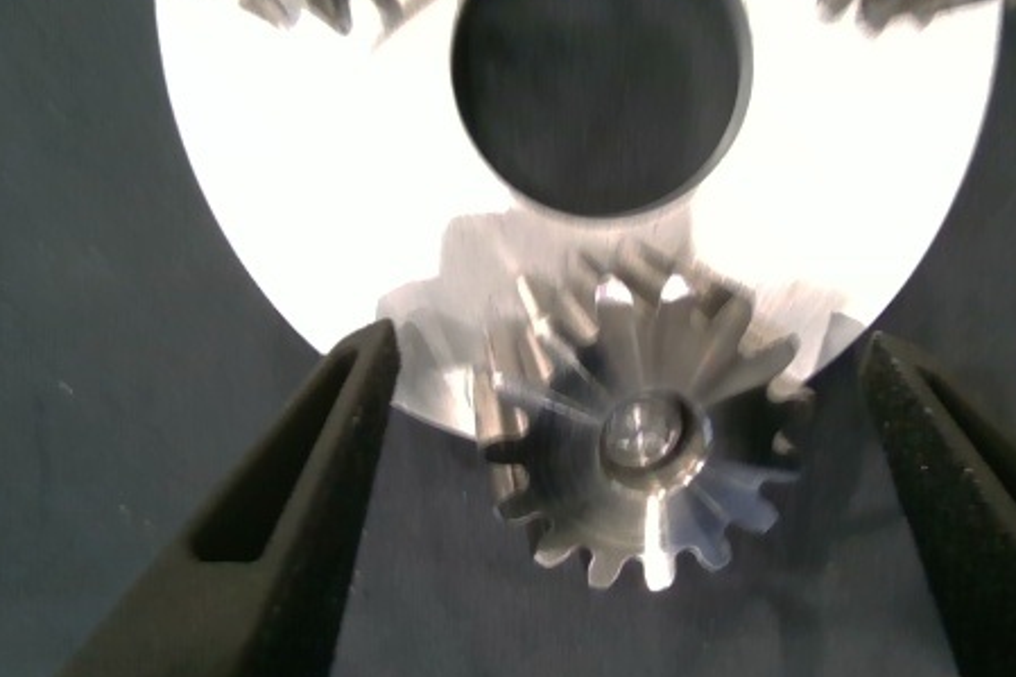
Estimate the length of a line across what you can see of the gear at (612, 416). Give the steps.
Physical size ≈ 4.5 cm
Edge pixels: (490, 363), (766, 484)
Size in the image = √((766 − 490)² + (484 − 363)²) = 301 px
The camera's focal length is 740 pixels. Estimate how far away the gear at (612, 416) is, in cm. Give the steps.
Distance from the camera = focal length × physical size / size in the image = 740 × 4.5 / 301 = 11.1 cm
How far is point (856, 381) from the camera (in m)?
0.153
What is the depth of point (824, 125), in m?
0.127
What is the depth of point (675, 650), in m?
0.168
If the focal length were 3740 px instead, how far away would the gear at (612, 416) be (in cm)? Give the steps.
Distance from the camera = focal length × physical size / size in the image = 3740 × 4.5 / 301 = 55.9 cm
